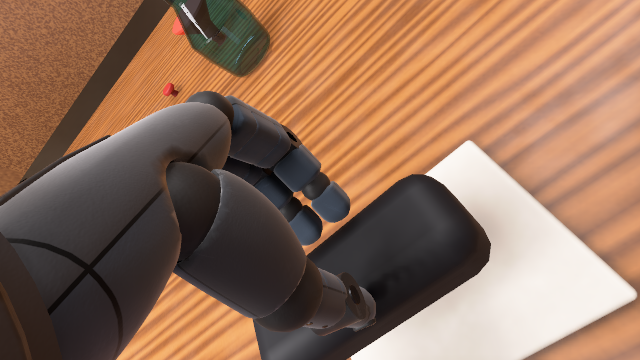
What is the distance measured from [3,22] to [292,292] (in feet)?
5.844

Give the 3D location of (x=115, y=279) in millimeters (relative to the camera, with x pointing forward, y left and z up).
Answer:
(49, 32, -15)

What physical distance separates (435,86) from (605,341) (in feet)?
0.738

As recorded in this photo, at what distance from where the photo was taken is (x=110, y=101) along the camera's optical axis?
3.811 ft

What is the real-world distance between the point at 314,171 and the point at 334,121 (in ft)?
0.786

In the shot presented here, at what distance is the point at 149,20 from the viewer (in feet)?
6.655

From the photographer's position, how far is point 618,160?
0.654ft

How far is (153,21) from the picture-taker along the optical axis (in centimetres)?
204.0

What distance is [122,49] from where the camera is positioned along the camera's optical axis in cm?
208.6

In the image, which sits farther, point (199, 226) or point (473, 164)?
point (473, 164)

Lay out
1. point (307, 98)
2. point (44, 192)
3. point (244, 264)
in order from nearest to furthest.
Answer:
point (44, 192), point (244, 264), point (307, 98)

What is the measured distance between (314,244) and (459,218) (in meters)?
0.211

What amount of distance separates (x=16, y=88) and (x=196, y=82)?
1.271 m

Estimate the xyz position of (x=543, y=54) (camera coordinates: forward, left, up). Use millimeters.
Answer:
(252, -177, 99)

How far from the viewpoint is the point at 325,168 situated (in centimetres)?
35.6

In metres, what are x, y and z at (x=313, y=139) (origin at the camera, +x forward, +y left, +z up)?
(0.387, 0.008, 0.049)

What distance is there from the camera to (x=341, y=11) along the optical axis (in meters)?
0.449

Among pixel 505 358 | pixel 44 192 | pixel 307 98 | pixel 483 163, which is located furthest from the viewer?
pixel 307 98

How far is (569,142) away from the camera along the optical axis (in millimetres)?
219

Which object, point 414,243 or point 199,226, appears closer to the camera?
point 199,226

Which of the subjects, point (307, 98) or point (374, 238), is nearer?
point (374, 238)

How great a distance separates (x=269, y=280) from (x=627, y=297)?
202mm

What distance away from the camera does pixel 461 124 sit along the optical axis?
0.898 feet
